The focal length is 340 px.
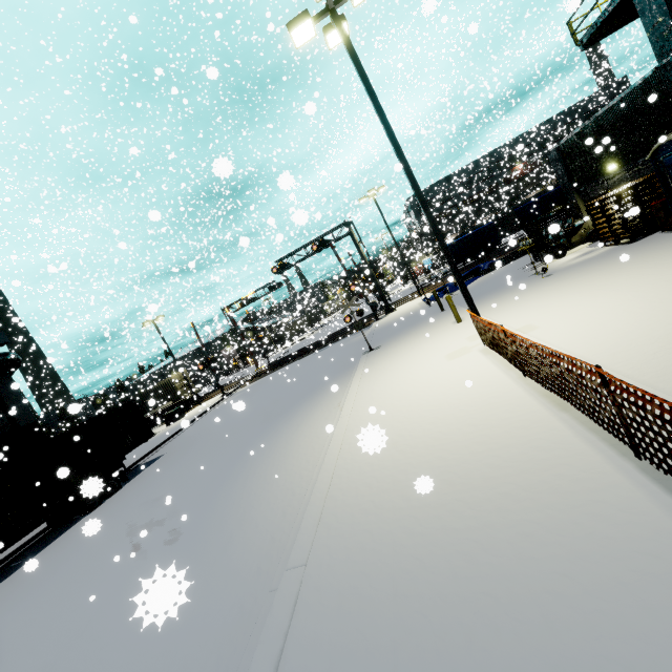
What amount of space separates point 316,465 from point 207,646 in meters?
3.77

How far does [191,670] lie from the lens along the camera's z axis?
4.11 m

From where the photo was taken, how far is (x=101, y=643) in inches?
217

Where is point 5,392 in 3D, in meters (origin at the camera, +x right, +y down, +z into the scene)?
(-19.35, 3.29, 19.69)

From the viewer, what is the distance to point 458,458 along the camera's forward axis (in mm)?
5043

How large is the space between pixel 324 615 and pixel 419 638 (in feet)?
3.75

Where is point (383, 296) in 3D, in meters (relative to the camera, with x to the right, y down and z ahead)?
(4.19, -3.45, 29.44)

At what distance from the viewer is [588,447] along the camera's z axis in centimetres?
399

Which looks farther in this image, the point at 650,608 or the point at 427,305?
the point at 427,305

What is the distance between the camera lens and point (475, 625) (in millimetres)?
2791

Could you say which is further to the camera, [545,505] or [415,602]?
[545,505]

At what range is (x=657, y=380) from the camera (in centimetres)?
475

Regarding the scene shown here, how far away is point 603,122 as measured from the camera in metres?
14.2

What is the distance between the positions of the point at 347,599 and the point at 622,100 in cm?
1861

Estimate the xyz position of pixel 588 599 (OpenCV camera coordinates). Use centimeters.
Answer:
(194, 202, 258)

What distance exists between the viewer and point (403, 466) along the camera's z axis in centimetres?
555

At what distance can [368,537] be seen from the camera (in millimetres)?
4375

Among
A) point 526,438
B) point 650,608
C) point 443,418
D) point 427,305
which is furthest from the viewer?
point 427,305

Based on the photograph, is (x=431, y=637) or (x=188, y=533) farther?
(x=188, y=533)

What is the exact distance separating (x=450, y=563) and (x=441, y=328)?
11.3 metres

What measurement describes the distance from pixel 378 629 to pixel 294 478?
16.2 ft

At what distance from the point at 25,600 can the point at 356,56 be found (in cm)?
1668

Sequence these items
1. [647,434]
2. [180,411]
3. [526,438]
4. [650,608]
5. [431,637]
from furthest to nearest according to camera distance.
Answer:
[180,411], [526,438], [647,434], [431,637], [650,608]
